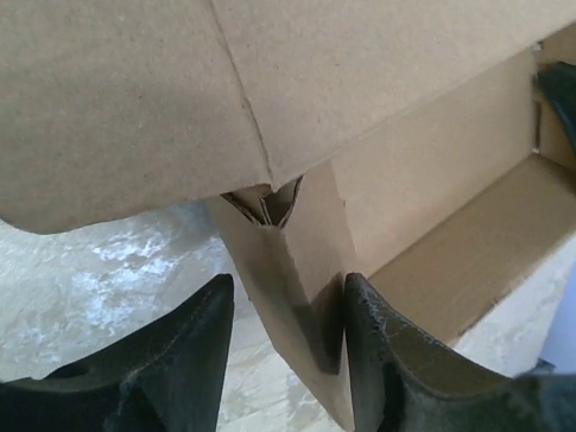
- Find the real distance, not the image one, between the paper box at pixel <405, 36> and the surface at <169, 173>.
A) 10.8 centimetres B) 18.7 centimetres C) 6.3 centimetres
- C
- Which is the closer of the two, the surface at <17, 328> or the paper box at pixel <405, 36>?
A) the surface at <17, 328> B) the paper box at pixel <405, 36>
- B
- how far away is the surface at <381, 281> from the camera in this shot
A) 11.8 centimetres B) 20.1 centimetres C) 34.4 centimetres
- B
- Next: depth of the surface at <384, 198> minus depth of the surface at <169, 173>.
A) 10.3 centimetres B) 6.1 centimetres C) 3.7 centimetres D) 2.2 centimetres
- A
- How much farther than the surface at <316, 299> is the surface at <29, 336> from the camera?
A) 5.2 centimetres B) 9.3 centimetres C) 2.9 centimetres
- A
